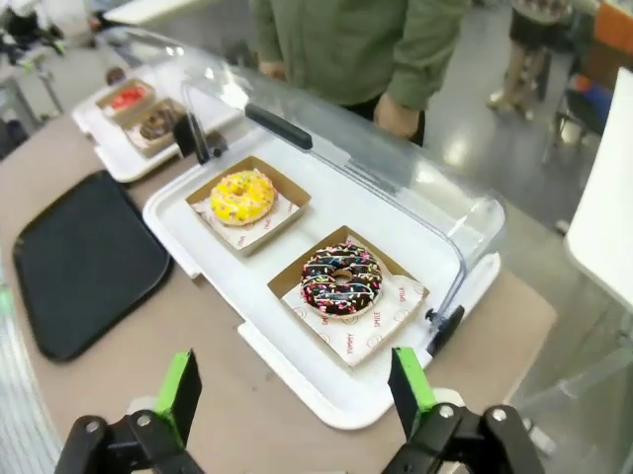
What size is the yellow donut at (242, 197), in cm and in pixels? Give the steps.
Actual size ≈ 8.9 cm
Opposite edges: (211, 208), (273, 187)
Size in the image = sqrt((273 - 211)^2 + (208 - 187)^2) = 65 px
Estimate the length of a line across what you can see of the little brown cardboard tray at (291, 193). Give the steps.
Actual size ≈ 12.8 cm
Opposite edges: (212, 230), (285, 175)
Size in the image = sqrt((285 - 212)^2 + (230 - 175)^2) = 91 px
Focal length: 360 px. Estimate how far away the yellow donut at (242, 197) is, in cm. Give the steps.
Depth = focal length * actual size / size in the image = 360 * 8.9 / 65 = 49.3 cm
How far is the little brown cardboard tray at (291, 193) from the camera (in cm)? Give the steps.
Depth = focal length * actual size / size in the image = 360 * 12.8 / 91 = 50.6 cm
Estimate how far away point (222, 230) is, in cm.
48.0
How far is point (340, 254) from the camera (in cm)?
40.8
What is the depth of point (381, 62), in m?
0.645
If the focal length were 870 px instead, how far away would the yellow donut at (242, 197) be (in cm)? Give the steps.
Depth = focal length * actual size / size in the image = 870 * 8.9 / 65 = 119.1 cm
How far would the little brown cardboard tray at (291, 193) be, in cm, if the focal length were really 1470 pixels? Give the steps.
Depth = focal length * actual size / size in the image = 1470 * 12.8 / 91 = 206.8 cm
